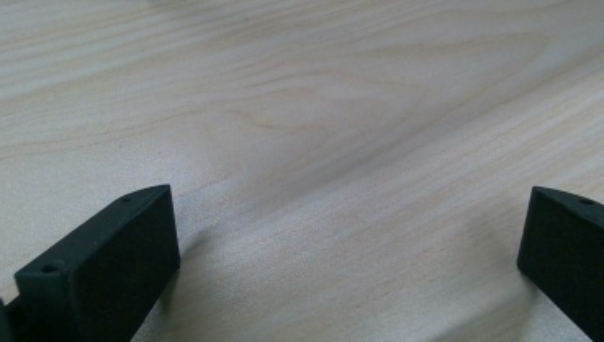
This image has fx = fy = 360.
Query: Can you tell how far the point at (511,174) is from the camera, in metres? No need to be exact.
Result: roughly 0.16 metres
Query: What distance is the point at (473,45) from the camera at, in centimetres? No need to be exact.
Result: roughly 19 centimetres
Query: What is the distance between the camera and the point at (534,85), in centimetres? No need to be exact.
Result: roughly 18 centimetres
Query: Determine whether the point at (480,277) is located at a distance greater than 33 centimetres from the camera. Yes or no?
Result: no
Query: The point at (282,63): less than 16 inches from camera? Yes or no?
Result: yes
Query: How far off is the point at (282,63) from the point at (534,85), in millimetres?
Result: roughly 132 millimetres
